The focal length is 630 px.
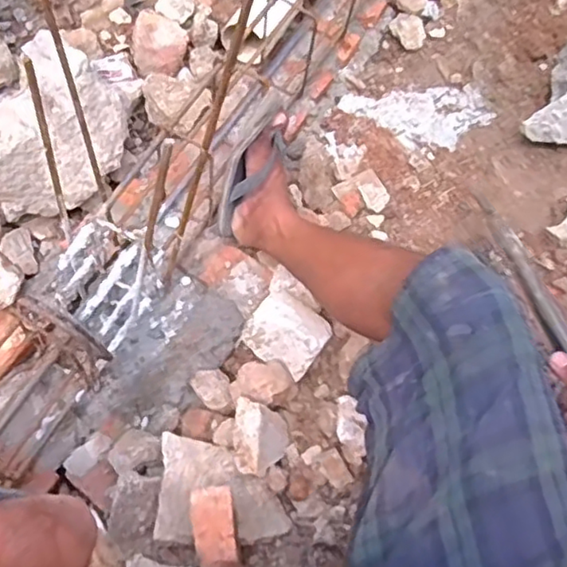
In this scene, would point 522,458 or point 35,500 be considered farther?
point 35,500

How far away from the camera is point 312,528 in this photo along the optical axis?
783mm

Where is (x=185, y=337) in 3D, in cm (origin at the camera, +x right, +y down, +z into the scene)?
(-14.1, 7.5, 90.5)

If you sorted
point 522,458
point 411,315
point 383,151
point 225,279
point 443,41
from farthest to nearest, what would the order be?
point 443,41
point 383,151
point 225,279
point 411,315
point 522,458

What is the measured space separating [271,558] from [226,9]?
866mm

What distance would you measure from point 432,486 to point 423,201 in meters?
0.554

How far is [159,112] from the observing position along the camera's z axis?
100.2cm

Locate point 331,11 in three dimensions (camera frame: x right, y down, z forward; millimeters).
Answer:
(86, -487, 1099)

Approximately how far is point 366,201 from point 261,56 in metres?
0.302

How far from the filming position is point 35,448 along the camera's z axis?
83.2 cm

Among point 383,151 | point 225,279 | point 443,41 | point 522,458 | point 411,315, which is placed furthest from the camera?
point 443,41

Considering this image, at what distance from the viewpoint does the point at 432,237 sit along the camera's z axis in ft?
3.281

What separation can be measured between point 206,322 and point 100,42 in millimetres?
505

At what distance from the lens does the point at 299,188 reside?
3.370 ft

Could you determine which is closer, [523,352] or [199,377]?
[523,352]

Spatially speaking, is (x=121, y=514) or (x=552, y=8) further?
(x=552, y=8)

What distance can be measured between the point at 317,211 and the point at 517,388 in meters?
0.504

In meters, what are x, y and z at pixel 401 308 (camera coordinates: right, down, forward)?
(0.119, 0.023, 0.669)

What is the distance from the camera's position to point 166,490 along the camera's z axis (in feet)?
2.533

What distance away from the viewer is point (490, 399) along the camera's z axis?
1.885ft

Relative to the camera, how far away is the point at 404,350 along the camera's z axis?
0.645m

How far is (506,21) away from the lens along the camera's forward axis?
110.5cm

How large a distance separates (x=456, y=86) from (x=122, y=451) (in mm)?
805
